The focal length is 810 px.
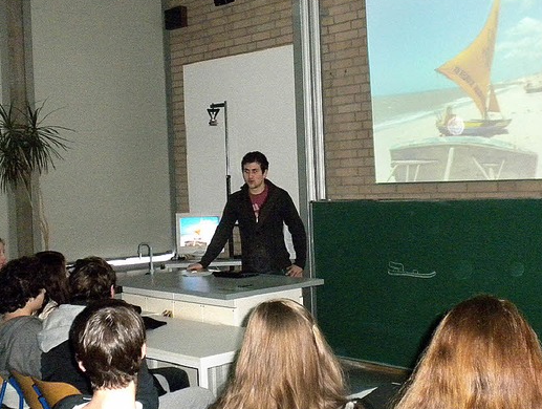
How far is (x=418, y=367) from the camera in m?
1.75

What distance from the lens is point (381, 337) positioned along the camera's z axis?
585cm

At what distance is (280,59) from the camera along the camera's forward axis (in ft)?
24.3

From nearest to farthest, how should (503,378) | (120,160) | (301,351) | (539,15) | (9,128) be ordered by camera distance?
(503,378) < (301,351) < (539,15) < (9,128) < (120,160)

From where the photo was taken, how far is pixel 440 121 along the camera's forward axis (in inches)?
237

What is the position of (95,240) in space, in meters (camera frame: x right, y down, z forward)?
(-1.74, 0.36, 8.02)

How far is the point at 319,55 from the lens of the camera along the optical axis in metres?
6.32

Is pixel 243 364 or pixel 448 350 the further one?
pixel 243 364

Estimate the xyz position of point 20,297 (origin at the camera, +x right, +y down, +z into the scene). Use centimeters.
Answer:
(-121, 45, 389)

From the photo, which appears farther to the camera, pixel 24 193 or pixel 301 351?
pixel 24 193

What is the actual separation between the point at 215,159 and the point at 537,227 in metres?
3.96

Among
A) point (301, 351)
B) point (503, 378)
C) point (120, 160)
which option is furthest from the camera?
point (120, 160)

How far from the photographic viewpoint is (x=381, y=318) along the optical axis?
5.83m

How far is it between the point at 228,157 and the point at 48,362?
4.74 m

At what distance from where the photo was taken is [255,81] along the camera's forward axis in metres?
7.69

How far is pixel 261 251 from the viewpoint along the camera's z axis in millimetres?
6052

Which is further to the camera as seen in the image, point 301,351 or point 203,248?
point 203,248

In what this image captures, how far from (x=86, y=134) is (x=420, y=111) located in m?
3.49

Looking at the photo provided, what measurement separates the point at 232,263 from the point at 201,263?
1335 mm

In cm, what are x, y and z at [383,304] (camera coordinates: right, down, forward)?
(81, 72, 582)

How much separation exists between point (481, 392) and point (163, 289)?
3303mm

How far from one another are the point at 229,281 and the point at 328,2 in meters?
3.14

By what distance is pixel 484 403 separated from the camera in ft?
5.26
